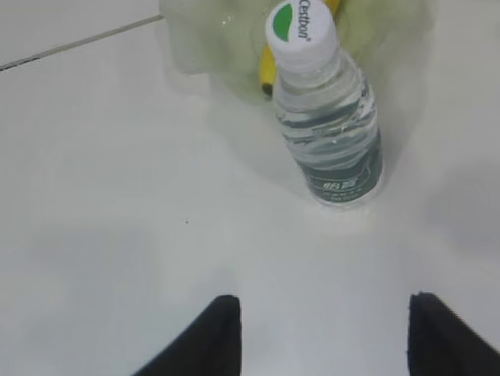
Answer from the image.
- Check whether the width of the bottle at (324, 98) is under 1in.
- no
